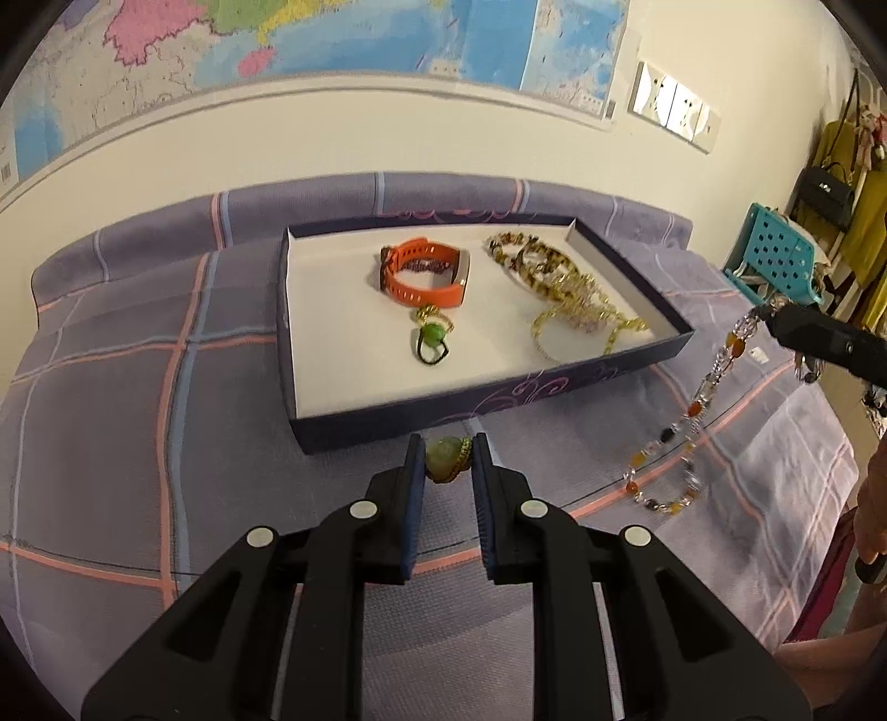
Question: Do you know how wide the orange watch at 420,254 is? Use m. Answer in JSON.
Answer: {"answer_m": 0.061}

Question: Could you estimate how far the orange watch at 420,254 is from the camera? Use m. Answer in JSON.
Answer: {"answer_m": 0.263}

